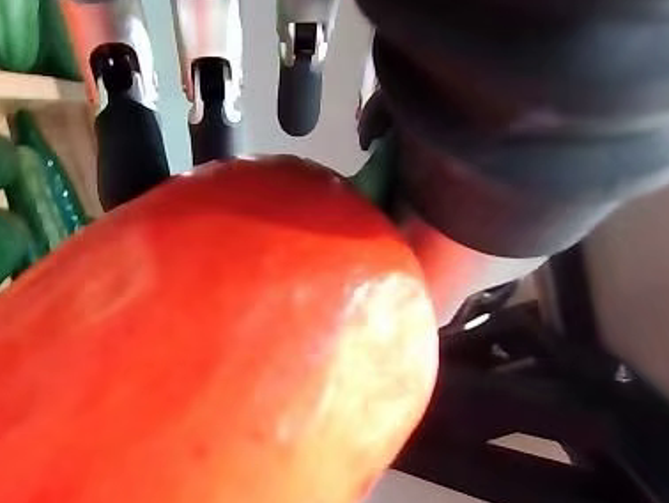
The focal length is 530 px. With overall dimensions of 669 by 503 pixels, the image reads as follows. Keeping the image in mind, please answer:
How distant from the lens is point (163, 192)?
0.086 metres

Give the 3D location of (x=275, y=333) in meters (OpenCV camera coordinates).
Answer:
(-0.008, 0.012, 0.075)

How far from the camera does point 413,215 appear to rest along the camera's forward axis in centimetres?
8.7

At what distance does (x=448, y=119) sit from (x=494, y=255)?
0.027 metres

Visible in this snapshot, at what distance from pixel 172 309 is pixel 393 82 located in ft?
0.141

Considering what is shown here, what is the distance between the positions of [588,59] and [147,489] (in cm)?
6.9

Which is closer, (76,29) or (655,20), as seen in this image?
(655,20)

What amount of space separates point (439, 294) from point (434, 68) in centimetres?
4.3

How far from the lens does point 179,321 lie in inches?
2.86

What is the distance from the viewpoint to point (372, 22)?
0.214ft

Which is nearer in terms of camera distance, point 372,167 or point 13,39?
point 372,167

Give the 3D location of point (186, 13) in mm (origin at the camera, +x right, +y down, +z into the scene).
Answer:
(-40, -64, 139)

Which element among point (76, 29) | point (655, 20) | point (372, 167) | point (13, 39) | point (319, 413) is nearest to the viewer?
point (655, 20)

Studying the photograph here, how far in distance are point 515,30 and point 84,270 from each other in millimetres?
65

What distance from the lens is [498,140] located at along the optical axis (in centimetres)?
6.5

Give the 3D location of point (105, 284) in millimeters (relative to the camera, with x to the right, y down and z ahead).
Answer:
(-33, 5, 75)

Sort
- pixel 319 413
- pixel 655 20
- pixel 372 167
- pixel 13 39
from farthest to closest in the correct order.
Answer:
pixel 13 39 > pixel 372 167 > pixel 319 413 > pixel 655 20

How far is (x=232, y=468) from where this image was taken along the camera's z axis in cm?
7.0

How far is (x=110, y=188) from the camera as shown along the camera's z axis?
4.92 inches

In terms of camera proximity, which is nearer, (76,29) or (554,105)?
(554,105)

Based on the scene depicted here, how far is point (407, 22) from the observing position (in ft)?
0.198

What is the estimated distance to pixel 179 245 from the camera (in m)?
0.078
